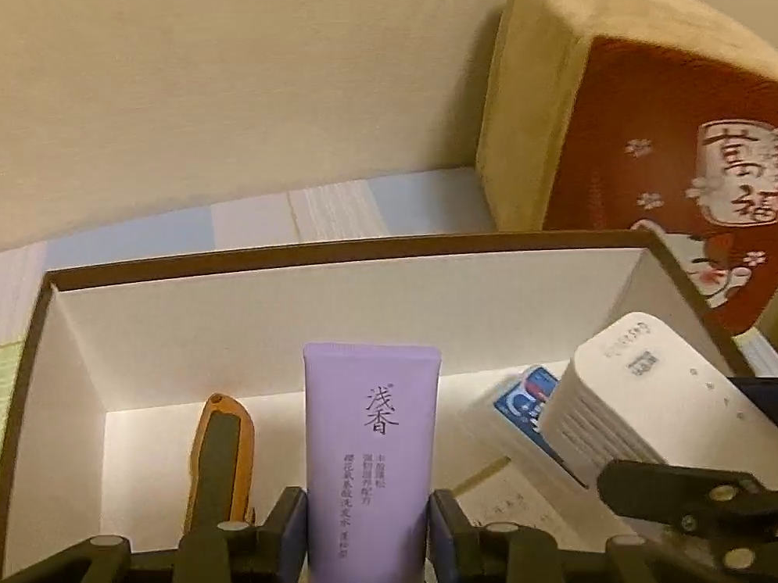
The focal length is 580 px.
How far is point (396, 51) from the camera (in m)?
0.445
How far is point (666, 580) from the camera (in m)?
0.082
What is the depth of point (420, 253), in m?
0.294
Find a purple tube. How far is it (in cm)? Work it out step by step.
Position in the image: (371, 401)
Edge pixels: (309, 502), (426, 502)
Size in the image = 426 - 309 = 117 px
Actual size ≈ 3.0 cm
Distance = focal length · actual size / size in the image = 580 · 3.0 / 117 = 14.9 cm
